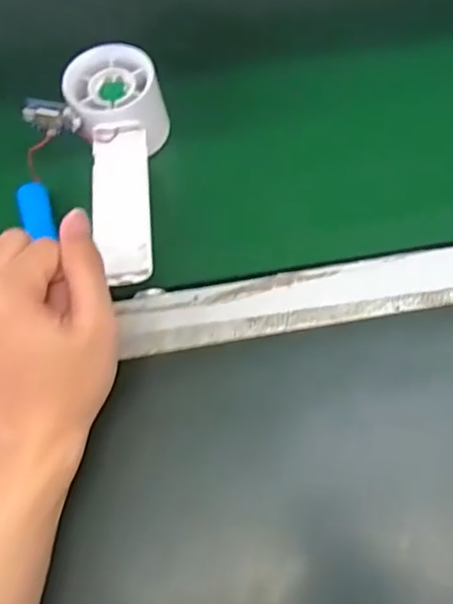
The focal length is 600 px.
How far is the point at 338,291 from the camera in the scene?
0.368 meters

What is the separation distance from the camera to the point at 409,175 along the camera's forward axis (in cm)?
50.7

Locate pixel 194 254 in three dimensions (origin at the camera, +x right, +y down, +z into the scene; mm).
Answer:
(-23, -39, 481)

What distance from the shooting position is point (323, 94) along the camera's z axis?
0.506 metres

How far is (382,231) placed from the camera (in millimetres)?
513

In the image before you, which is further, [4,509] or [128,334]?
[128,334]

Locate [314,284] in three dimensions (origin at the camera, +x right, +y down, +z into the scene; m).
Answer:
(0.057, -0.012, 0.372)

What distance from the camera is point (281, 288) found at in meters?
0.374

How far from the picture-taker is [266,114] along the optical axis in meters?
0.494

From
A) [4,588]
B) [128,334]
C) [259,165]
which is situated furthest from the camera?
[259,165]

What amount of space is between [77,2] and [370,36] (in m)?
0.382

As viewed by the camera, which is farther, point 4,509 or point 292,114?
point 292,114

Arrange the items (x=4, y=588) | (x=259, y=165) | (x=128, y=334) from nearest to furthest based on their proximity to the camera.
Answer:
(x=4, y=588), (x=128, y=334), (x=259, y=165)

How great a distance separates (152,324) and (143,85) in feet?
0.515

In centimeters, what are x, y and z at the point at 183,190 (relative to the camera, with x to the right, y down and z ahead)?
(-3.1, -8.7, 47.1)

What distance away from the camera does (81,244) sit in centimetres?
32.8

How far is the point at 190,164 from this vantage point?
472 millimetres

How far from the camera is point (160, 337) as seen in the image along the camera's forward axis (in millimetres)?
370

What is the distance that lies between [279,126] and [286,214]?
74mm

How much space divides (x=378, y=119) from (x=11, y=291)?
1.132 feet

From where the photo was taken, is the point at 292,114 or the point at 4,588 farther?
the point at 292,114

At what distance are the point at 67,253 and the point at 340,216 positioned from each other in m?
0.267

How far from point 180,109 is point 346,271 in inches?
7.77
